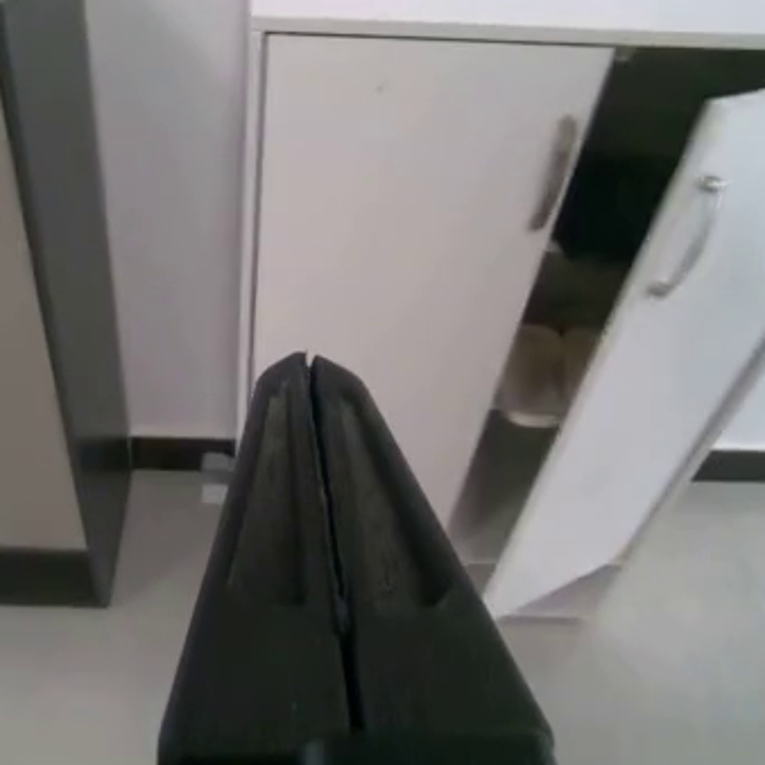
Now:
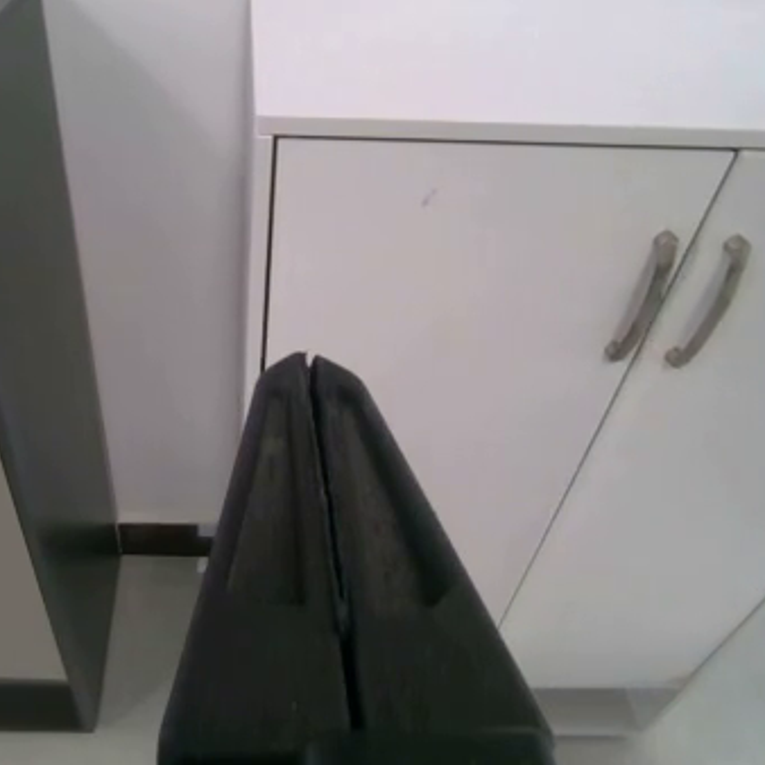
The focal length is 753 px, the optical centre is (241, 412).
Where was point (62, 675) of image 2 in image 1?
[83, 545]
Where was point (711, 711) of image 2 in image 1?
[656, 604]
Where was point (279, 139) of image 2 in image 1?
[268, 35]
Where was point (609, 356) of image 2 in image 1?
[532, 226]
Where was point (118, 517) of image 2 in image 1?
[131, 430]
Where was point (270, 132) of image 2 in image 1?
[261, 29]
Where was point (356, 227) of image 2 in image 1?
[327, 110]
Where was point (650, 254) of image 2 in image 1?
[555, 138]
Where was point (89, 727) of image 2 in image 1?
[104, 603]
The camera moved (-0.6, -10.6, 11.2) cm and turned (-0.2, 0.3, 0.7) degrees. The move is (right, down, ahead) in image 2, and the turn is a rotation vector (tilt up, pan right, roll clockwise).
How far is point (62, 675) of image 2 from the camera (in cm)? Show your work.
Same point in image 1: (83, 545)
Lens distortion: small
With the camera's turn undone = (83, 545) rotated by (0.2, -0.3, -0.7) degrees = (81, 544)
Parallax in y = 544 - 675 = -131 px
Pixels from centre = 544 - 412 = 132 px
Depth = (focal length · move down - pixels from centre · move ahead) / parallax = (753 · (-10.6) - 132 · 11.2) / (-131) = (-7981.8 - 1478.4) / (-131) = -9460.2 / (-131) = 72.2 cm
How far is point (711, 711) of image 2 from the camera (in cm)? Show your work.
Same point in image 1: (656, 604)
Lens distortion: too large to triangulate
Depth by eye ≈ 85.5 cm
